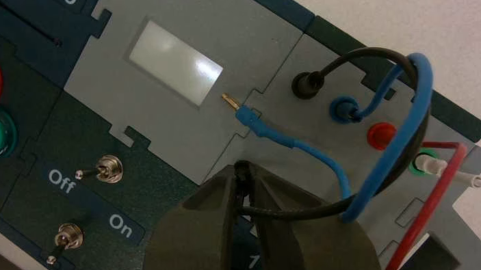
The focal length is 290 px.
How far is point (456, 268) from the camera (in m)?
0.150
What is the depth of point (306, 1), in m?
0.227
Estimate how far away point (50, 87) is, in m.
0.174
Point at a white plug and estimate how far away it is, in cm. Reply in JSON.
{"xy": [425, 163], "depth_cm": 13.7}
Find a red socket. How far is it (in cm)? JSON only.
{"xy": [382, 136], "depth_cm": 14.4}
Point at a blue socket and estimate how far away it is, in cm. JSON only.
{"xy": [345, 108], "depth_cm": 14.6}
